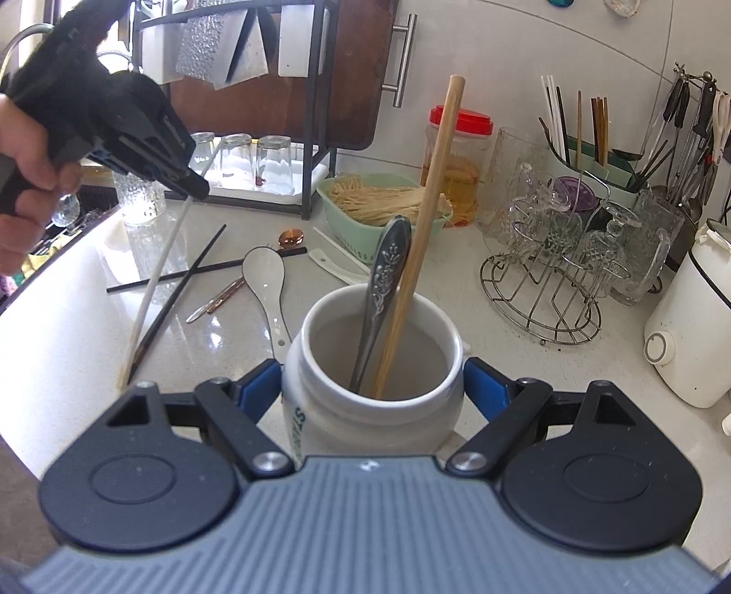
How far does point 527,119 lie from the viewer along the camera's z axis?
0.452 metres

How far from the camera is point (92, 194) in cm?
51.5

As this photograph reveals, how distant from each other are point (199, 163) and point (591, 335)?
62.7 centimetres

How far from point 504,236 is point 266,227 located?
1.097 feet

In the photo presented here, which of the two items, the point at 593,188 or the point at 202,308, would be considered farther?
the point at 593,188

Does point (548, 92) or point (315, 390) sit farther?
point (548, 92)

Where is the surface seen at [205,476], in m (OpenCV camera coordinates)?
(-0.030, 0.035, 0.048)

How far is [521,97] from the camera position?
1.426ft

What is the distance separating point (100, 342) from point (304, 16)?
405 mm

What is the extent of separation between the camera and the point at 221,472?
0.050 metres

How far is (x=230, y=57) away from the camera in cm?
33.6

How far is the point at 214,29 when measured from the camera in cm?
30.8

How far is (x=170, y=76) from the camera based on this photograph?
357mm

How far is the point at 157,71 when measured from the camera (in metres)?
0.340

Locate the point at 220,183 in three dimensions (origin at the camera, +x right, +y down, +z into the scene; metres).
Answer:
(-0.239, -0.157, 0.489)

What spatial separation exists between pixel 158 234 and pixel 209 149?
17.9 cm

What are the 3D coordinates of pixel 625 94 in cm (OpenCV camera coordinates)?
(42.3, -31.0, 37.7)

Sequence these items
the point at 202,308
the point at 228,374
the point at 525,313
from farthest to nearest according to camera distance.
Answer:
the point at 525,313, the point at 202,308, the point at 228,374

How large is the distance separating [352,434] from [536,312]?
12.55 inches

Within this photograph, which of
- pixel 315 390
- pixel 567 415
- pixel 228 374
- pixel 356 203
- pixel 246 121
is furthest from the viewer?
pixel 246 121

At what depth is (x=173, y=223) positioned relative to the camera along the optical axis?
1.340ft

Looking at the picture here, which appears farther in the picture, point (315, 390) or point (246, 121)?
point (246, 121)

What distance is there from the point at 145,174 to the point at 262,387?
22.0 centimetres
